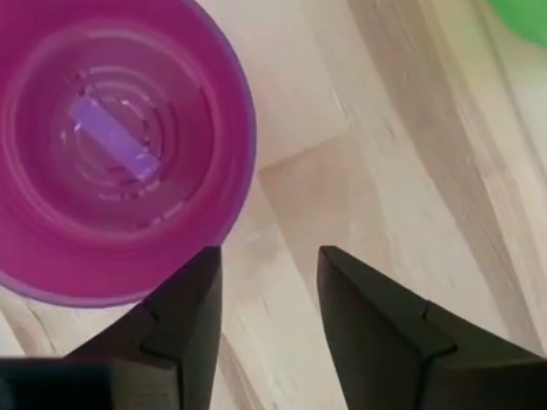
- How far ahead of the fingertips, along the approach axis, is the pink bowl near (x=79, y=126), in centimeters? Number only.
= 9.5
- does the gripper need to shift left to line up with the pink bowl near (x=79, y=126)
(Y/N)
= Y.
